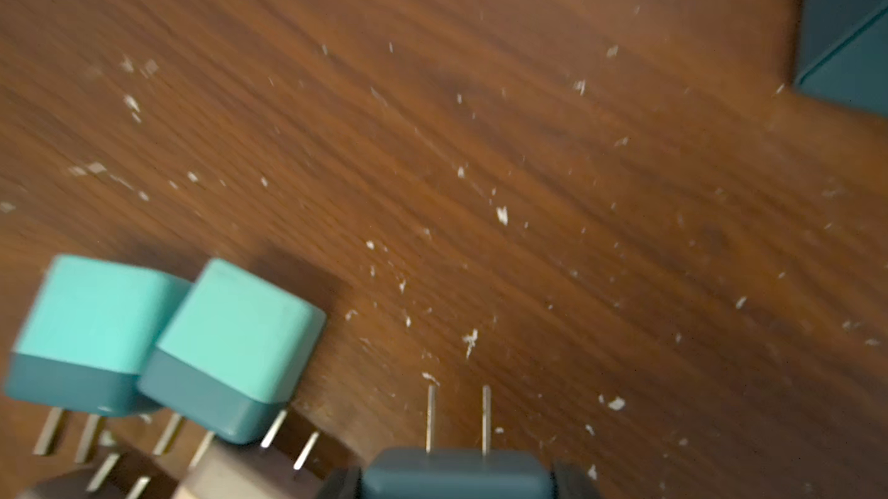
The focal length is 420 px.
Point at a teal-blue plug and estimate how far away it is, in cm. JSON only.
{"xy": [102, 308], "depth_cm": 14.0}
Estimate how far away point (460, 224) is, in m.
0.176
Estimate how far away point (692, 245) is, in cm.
17.5
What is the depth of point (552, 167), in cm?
18.3
